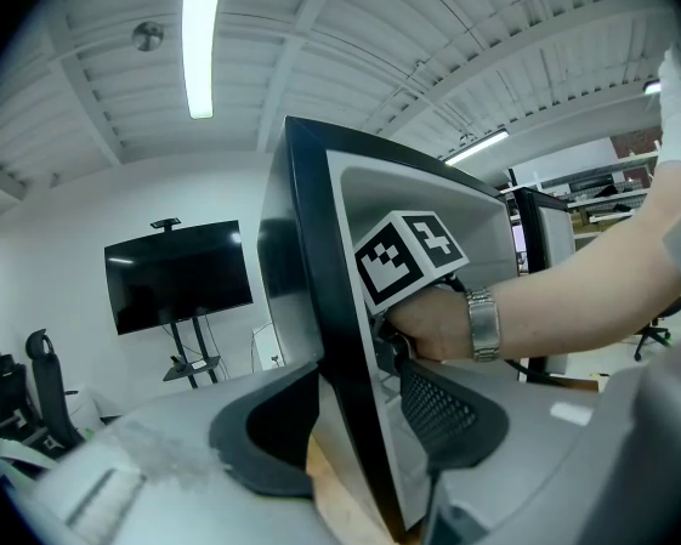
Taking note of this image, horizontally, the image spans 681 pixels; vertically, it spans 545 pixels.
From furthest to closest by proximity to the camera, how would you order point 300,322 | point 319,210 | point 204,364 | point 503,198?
point 204,364
point 503,198
point 300,322
point 319,210

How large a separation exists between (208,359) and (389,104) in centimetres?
320.7

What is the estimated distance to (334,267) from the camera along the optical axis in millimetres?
91

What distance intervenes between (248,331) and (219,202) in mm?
1396

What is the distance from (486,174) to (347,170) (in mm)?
4387

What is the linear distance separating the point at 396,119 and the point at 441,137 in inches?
35.06

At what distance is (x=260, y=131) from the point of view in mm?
1627

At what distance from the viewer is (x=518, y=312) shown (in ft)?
0.34

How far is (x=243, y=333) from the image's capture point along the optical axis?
1.67m

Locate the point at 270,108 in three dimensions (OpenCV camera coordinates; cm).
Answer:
(-70.5, -154.6, 135.1)

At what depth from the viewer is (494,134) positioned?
59.35 inches

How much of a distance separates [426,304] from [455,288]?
0.137ft

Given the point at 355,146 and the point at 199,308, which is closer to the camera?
the point at 355,146

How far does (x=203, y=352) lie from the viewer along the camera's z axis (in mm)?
1370

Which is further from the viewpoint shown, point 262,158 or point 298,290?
point 262,158

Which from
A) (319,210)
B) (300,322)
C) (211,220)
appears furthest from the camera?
(211,220)

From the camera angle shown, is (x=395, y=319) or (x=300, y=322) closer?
(x=300, y=322)

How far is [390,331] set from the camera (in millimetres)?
173

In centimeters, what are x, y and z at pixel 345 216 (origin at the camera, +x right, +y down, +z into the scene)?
(0.2, -3.1, 9.8)

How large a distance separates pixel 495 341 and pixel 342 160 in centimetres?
17.1

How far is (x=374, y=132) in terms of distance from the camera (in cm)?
215.8

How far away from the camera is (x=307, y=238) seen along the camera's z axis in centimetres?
10.2

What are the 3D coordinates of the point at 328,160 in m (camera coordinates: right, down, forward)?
(-0.008, -0.063, 0.094)
